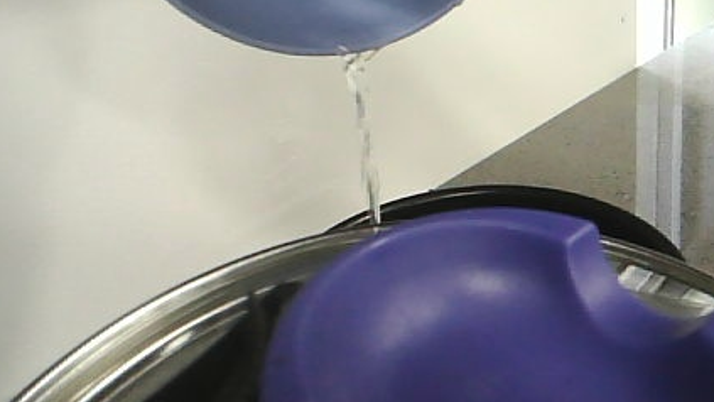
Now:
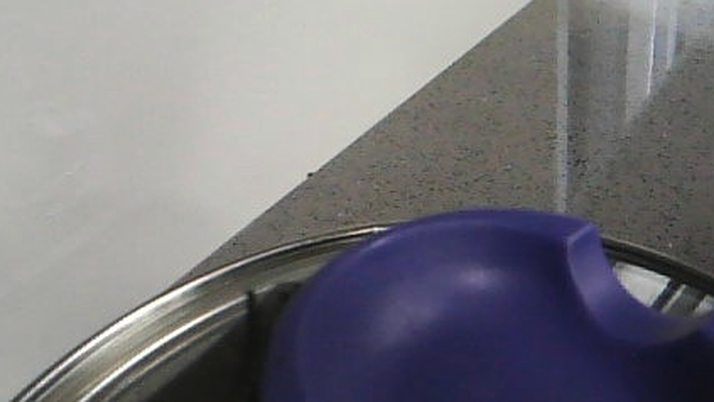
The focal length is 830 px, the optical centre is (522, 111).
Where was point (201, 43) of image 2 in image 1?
[367, 93]
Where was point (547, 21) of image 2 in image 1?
[621, 97]
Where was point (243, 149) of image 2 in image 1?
[388, 165]
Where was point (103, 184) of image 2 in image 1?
[305, 174]
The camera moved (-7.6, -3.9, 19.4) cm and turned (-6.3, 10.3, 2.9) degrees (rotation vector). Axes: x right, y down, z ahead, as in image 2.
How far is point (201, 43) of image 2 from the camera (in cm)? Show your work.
Match in image 1: (367, 93)
Lens distortion: small
With the camera's turn undone = (367, 93) rotated by (6.3, -10.3, -2.9) degrees = (200, 10)
Disparity in y = 10 − 43 = -33 px
Pixels from centre = 10 − 111 = -101 px
Depth = (focal length × move down − pixels from centre × move ahead) ÷ disparity = (830 × (-3.9) − (-101) × 19.4) ÷ (-33) = (-3237 − (-1959.4)) ÷ (-33) = -1277.6 ÷ (-33) = 38.7 cm
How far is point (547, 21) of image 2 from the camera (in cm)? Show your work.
Match in image 1: (621, 97)
Lens distortion: small
With the camera's turn undone = (621, 97) rotated by (6.3, -10.3, -2.9) degrees = (468, 4)
Disparity in x = 468 − 547 = -79 px
Pixels from centre = 468 − 522 = -54 px
Depth = (focal length × move right − pixels from centre × move ahead) ÷ disparity = (830 × (-7.6) − (-54) × 19.4) ÷ (-79) = (-6308 − (-1047.6)) ÷ (-79) = -5260.4 ÷ (-79) = 66.6 cm
